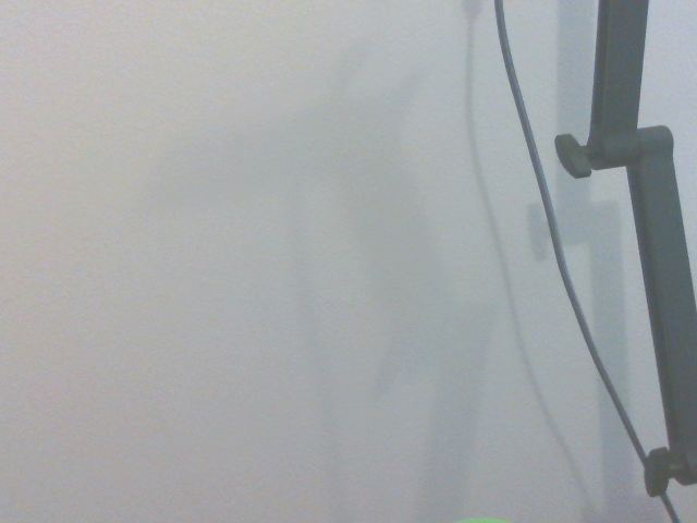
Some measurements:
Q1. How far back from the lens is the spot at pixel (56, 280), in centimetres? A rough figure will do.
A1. roughly 52 centimetres

